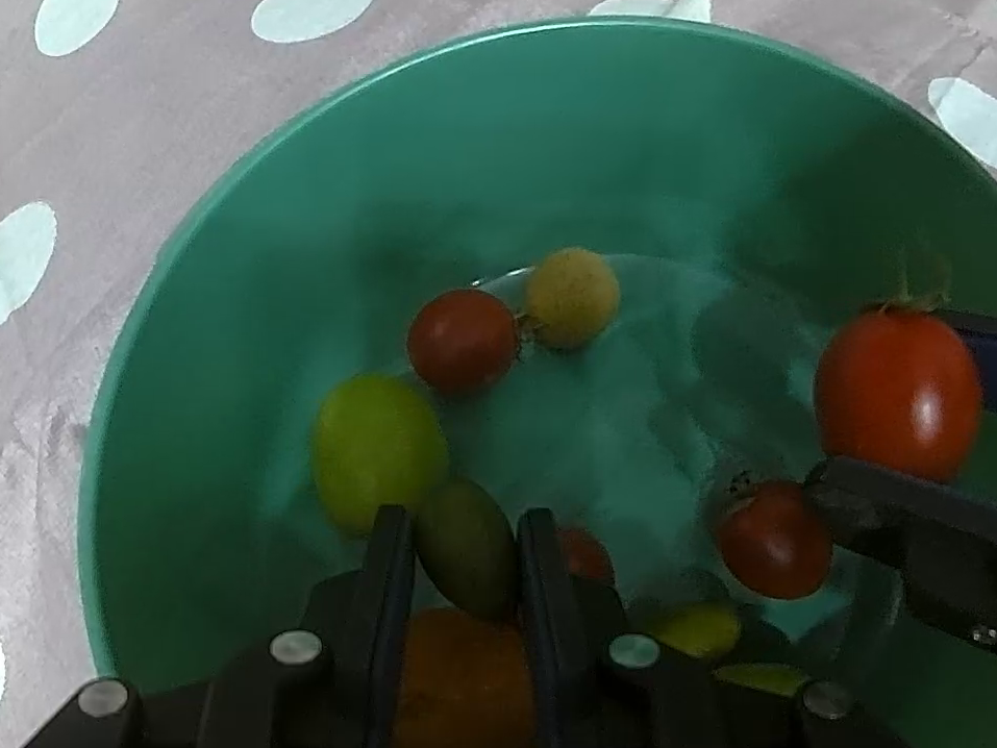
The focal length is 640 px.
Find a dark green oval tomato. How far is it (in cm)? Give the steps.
Pixel: (467, 573)
Opposite edges: (466, 479), (466, 612)
Size in pixels = 612 − 479 = 133 px
Real size ≈ 2.5 cm
Distance from the camera = focal length × real size / size in pixels = 640 × 2.5 / 133 = 12.0 cm
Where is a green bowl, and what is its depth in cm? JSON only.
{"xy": [574, 34], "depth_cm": 13.8}
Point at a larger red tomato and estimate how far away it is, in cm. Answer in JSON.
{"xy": [898, 396], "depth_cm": 7.9}
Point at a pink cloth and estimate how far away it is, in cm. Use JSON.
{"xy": [156, 125], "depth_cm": 26.7}
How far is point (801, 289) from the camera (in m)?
0.166
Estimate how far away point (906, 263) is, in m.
0.130
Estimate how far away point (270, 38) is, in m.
0.279
